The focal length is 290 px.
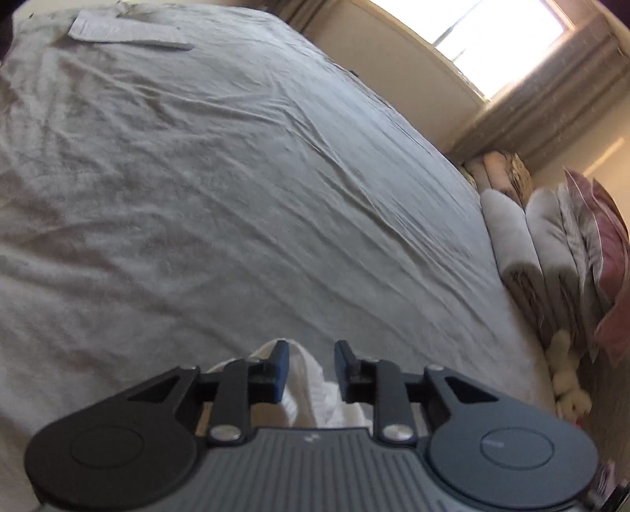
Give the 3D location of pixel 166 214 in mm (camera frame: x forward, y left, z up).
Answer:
(224, 122, 53)

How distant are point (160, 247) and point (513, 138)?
8.542 feet

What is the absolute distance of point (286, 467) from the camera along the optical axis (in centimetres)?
5.2

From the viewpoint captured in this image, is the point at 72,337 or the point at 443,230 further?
the point at 443,230

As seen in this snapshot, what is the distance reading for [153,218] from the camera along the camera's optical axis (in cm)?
21.4

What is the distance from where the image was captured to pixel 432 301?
1.373ft

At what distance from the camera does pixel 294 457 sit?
2.16 inches

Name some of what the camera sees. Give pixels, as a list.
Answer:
- white garment (310, 389)

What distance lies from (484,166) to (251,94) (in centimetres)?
203.7

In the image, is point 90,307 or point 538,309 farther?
point 538,309

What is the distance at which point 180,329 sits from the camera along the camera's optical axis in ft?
0.60

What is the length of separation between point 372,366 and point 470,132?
7.905ft

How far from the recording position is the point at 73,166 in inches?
7.23

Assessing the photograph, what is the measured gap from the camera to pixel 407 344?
0.33 metres

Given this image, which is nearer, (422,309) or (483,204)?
(422,309)

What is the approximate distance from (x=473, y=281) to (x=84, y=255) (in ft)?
2.20

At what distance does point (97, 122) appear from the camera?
0.22 m

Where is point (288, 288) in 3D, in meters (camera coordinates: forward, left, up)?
(0.264, 0.021, -0.010)
